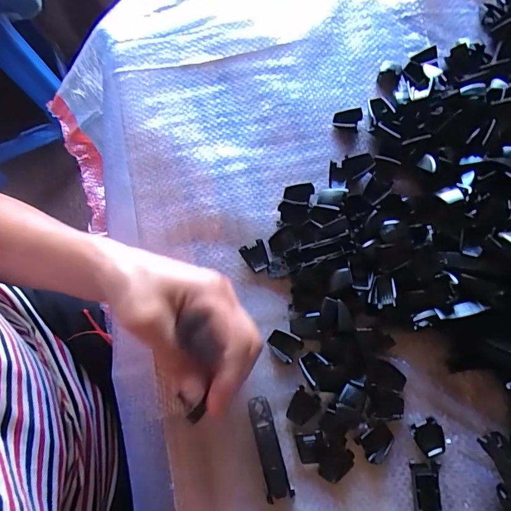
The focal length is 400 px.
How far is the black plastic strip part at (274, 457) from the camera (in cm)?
26.6
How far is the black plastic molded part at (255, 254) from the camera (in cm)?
30.1
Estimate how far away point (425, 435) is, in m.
0.260
